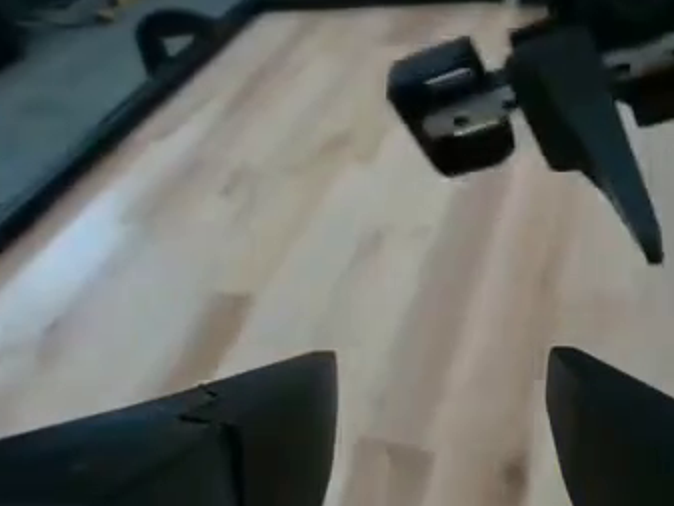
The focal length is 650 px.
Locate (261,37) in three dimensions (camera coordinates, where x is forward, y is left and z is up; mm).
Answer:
(745, 85, 244)

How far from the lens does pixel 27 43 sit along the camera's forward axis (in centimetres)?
323.9

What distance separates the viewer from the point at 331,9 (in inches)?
30.48

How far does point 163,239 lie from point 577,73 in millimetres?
339

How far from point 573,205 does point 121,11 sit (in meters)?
3.419

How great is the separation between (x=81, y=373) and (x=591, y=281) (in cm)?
30.2

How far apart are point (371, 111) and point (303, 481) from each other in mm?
510

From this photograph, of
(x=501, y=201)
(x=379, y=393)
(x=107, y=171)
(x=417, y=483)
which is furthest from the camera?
(x=107, y=171)

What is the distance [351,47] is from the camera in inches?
26.82

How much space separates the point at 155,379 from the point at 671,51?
0.303 metres

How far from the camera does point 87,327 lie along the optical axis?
1.372 feet

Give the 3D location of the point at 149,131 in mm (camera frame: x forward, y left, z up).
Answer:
(615, 173, 113)

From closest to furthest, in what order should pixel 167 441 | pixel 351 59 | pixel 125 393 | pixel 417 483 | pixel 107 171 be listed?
pixel 167 441, pixel 417 483, pixel 125 393, pixel 107 171, pixel 351 59

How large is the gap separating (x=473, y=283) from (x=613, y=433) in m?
0.308

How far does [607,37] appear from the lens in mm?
218

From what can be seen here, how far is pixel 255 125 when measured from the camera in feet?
1.920

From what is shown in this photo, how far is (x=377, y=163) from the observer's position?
1.650 ft

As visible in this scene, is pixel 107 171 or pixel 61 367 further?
pixel 107 171

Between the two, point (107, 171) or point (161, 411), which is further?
point (107, 171)

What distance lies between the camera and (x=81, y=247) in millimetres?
490

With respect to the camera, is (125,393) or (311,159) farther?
(311,159)

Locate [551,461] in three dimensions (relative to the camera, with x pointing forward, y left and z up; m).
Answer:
(0.287, -0.097, -0.095)

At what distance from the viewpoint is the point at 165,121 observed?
624 mm
